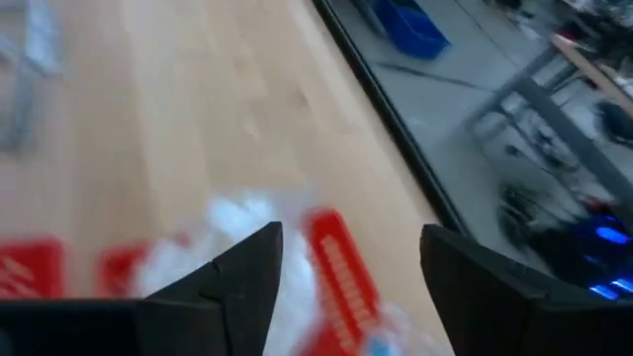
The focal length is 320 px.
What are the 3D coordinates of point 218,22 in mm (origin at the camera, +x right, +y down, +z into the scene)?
(-127, -200, 403)

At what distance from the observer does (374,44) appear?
274.3 centimetres

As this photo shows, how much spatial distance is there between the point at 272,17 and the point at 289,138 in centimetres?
24.0

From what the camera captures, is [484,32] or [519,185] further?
[484,32]

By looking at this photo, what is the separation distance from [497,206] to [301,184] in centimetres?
223.8

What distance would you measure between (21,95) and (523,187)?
113.44 inches

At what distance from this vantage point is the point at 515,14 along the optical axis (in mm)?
4616

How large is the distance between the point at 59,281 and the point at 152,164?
0.13 meters

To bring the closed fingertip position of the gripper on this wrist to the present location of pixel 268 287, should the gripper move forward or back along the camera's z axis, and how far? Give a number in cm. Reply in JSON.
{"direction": "back", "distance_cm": 2.3}

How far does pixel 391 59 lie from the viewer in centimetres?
271.6

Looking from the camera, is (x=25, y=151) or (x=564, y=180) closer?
(x=25, y=151)

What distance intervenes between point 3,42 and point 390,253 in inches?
14.81

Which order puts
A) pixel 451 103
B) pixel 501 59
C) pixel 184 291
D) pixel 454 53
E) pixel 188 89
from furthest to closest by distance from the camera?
1. pixel 501 59
2. pixel 454 53
3. pixel 451 103
4. pixel 188 89
5. pixel 184 291

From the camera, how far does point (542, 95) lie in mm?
2225

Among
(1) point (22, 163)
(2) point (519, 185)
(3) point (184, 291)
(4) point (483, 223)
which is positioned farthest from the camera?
(2) point (519, 185)

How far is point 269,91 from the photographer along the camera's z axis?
372mm

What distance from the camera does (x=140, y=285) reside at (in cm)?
15.3

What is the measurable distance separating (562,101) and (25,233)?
2933 mm

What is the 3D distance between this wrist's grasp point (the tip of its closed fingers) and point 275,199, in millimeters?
187

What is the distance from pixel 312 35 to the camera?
19.58 inches

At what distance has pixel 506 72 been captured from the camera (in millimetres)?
3818

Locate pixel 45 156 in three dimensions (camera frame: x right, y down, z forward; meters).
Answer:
(-0.190, -0.016, 0.220)

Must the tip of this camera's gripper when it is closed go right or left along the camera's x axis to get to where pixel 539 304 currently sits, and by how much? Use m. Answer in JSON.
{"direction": "right", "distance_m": 0.029}

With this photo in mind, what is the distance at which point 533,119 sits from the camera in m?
2.56

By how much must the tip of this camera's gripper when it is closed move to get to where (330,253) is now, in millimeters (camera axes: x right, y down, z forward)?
(-2, 33, 111)

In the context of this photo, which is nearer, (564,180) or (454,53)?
(564,180)

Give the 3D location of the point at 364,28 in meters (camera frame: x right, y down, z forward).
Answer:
(0.416, -1.356, 2.850)
